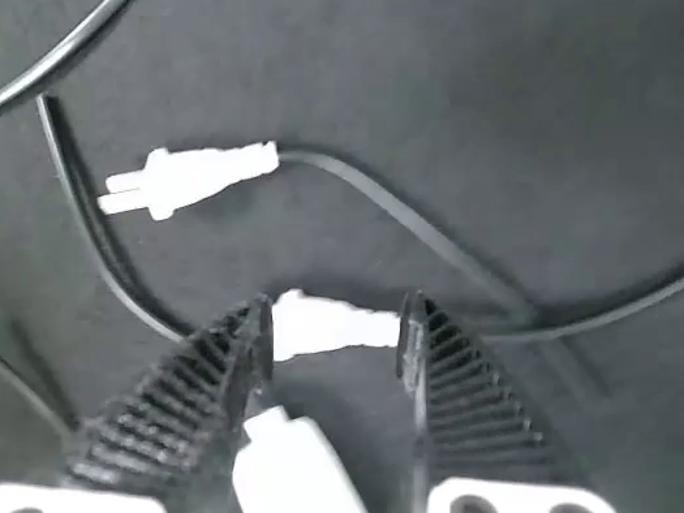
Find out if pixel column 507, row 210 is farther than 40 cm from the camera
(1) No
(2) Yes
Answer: 1
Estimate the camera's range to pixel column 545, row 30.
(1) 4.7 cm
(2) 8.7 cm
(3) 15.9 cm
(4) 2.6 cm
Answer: 3
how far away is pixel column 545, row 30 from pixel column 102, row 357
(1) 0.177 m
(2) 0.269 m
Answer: 1
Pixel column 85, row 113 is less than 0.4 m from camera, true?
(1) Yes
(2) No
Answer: 1
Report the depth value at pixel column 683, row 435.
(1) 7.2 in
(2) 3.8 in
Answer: 1
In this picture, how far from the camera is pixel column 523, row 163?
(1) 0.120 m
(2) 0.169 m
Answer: 2
